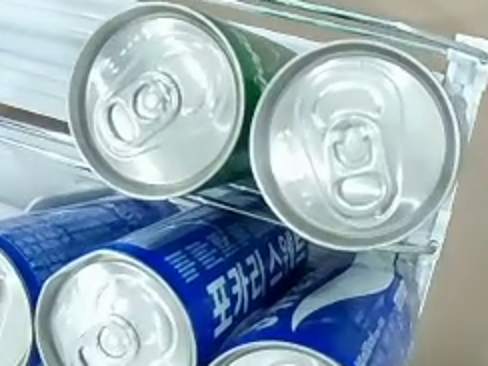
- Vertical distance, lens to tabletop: 12.4 in
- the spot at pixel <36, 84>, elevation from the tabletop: 0.0 in
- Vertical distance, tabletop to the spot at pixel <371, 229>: 5.6 in
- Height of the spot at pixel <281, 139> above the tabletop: 5.6 in
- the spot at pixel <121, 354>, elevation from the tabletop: 5.5 in
